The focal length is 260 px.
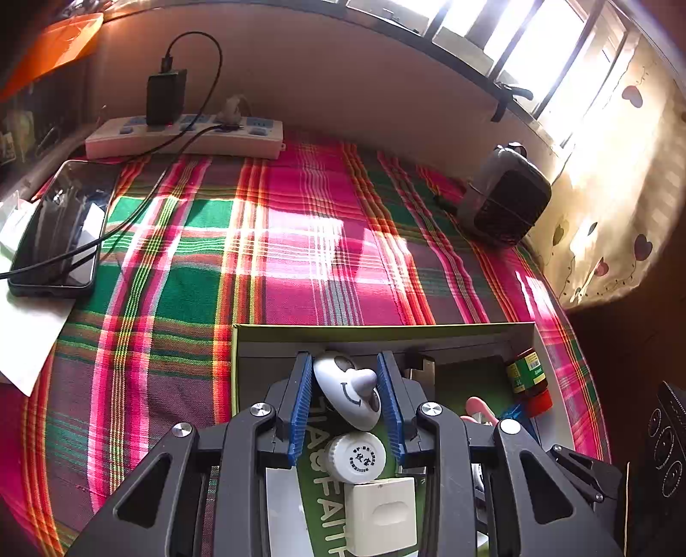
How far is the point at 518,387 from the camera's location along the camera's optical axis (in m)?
0.173

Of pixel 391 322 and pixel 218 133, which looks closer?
pixel 391 322

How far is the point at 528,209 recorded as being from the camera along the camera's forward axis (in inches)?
11.04

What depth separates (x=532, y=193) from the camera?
26.3 centimetres

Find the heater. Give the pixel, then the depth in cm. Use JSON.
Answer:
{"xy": [506, 201], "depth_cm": 27.8}

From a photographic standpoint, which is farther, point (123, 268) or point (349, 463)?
point (123, 268)

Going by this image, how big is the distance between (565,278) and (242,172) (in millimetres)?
640

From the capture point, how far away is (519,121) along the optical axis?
0.348 meters

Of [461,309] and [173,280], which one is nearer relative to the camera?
[173,280]

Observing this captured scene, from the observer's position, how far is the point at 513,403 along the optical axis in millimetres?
178

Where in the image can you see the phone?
[60, 226]

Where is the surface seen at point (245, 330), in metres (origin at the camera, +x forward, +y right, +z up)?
(0.111, -0.043, -0.018)

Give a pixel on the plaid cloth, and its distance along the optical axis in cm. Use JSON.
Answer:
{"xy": [300, 239], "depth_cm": 20.2}

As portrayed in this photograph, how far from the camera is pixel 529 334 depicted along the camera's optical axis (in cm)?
19.8

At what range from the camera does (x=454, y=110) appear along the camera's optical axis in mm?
346

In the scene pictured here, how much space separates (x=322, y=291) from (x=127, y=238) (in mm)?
155

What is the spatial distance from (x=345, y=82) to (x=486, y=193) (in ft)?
0.849

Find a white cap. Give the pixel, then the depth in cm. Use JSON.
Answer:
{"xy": [356, 456], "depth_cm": 10.4}

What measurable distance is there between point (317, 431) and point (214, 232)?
6.00 inches

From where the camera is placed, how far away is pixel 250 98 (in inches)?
11.75

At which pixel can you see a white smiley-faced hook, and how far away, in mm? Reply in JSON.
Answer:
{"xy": [350, 394], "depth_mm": 116}

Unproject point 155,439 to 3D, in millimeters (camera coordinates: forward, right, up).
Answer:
(90, -91, -73)

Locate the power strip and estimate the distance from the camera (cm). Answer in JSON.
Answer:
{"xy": [185, 136], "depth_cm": 21.2}
